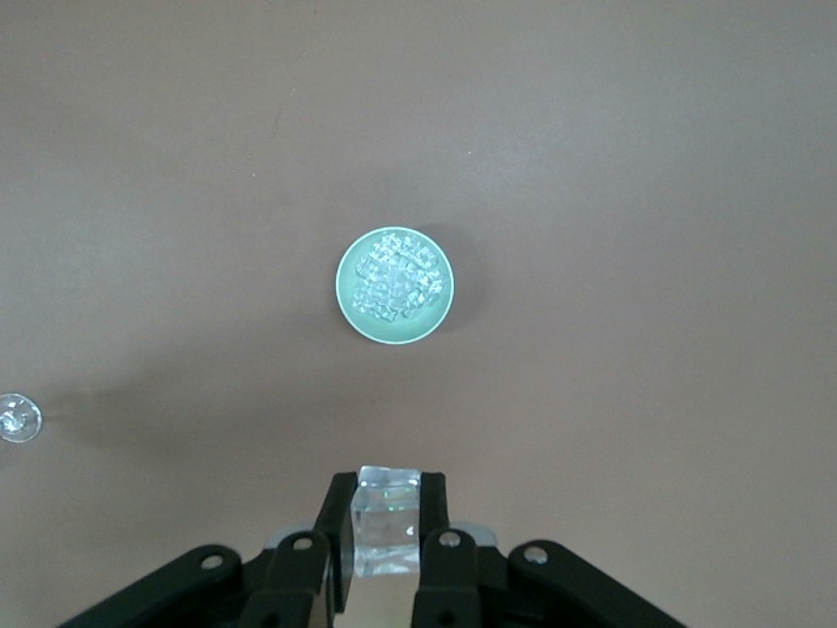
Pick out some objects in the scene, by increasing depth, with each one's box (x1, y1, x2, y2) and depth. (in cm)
1. clear glass: [352, 466, 421, 577]; 14.9 cm
2. mint green bowl: [336, 226, 454, 344]; 60.2 cm
3. clear glass: [0, 394, 42, 444]; 67.8 cm

